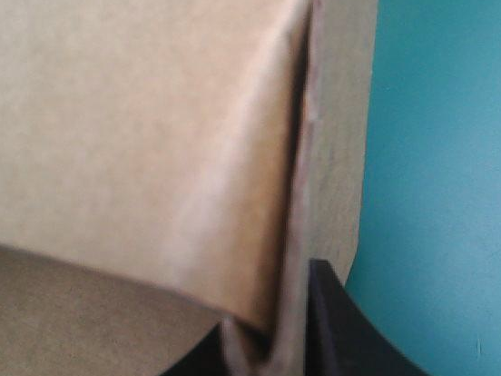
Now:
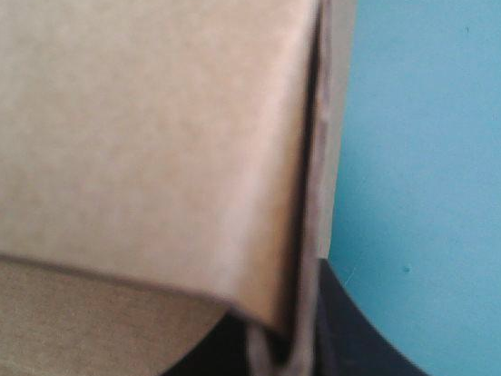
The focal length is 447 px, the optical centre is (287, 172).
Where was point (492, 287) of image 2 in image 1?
out of view
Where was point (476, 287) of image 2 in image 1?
out of view
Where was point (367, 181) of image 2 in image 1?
out of view
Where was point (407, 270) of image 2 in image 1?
out of view
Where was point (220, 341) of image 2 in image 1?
on the gripper
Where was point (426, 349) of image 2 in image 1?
out of view
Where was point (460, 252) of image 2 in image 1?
out of view
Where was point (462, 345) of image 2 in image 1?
out of view
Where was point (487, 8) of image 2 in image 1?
out of view
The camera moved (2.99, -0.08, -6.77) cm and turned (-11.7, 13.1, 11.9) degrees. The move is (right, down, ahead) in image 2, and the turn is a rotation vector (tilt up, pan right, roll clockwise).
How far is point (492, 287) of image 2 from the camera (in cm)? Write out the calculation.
In image 1: out of view, so can't triangulate
Estimated depth ≈ 29.3 cm
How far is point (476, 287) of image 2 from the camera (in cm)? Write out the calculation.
In image 1: out of view, so can't triangulate
Estimated depth ≈ 29.4 cm
